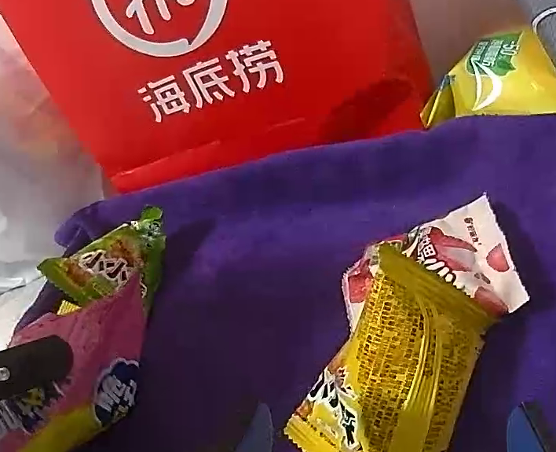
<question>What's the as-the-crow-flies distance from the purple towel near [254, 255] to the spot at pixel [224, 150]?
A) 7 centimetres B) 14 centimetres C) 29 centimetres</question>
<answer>A)</answer>
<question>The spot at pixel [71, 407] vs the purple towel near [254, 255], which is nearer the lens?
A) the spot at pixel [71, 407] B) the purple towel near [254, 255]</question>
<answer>A)</answer>
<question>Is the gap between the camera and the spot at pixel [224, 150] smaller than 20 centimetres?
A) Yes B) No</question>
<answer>B)</answer>
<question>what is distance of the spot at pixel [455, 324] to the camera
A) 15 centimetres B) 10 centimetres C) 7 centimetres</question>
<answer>A)</answer>
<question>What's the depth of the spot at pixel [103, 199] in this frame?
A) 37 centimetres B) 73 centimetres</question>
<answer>A)</answer>
